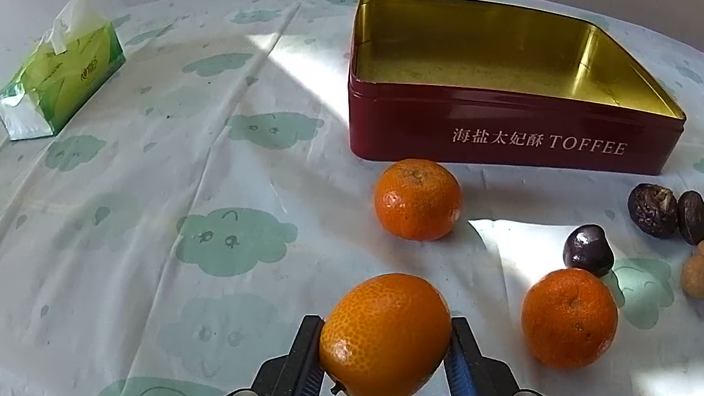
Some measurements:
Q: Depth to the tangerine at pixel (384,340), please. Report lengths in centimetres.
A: 9.6
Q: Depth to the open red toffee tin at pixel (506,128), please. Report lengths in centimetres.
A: 20.4
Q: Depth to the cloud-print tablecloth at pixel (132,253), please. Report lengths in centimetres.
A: 17.7
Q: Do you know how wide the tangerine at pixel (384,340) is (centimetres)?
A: 3.8
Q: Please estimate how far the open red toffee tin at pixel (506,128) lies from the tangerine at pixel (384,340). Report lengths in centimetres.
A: 15.4
